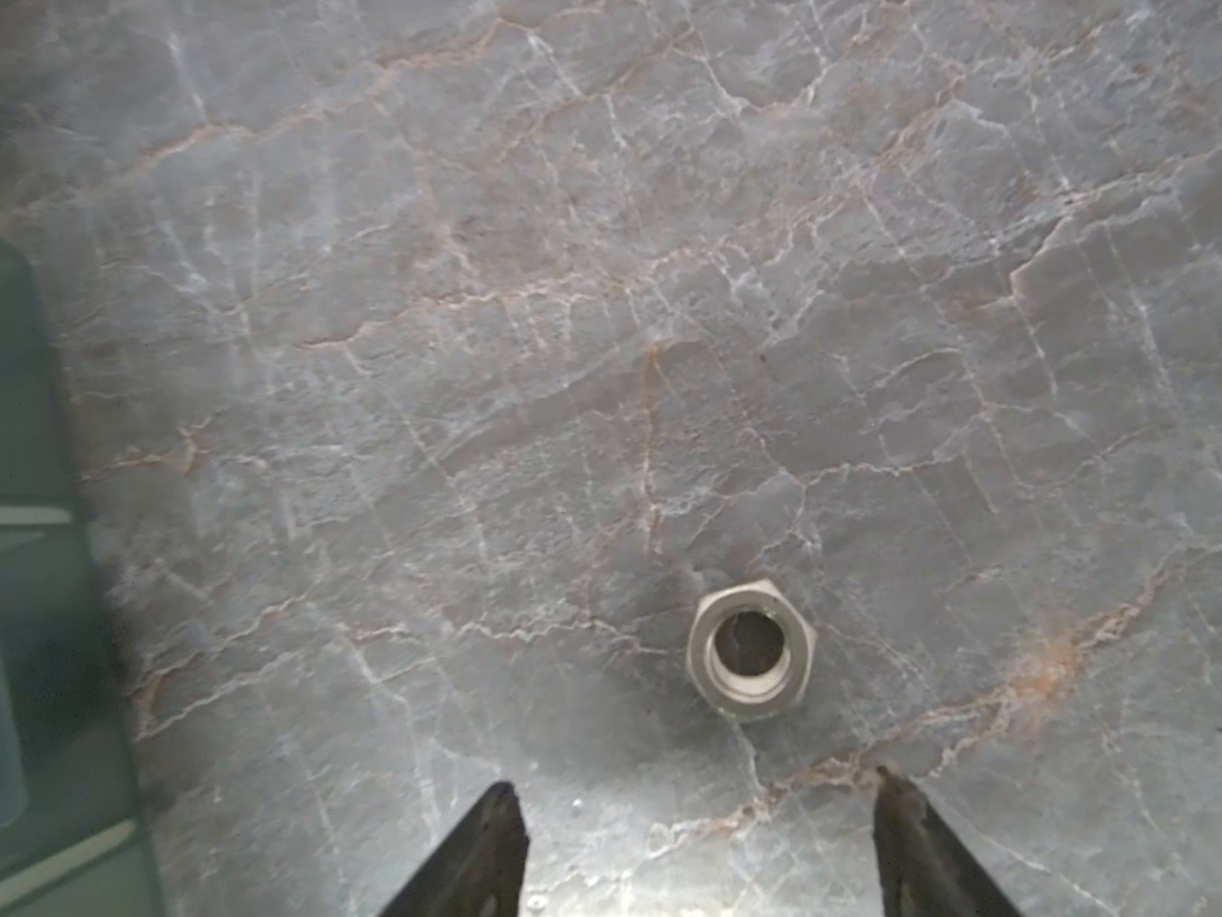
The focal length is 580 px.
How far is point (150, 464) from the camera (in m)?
0.134
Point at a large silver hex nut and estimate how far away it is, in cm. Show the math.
Location: (752, 640)
Edges: (687, 670), (814, 632)
Span in the image = √((814 − 687)² + (670 − 632)²) = 133 px
Physical span ≈ 2.5 cm
Distance from the camera = focal length × physical span ÷ span in the image = 580 × 2.5 ÷ 133 = 10.9 cm
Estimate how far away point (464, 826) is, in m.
0.079
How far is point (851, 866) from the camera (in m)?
0.117
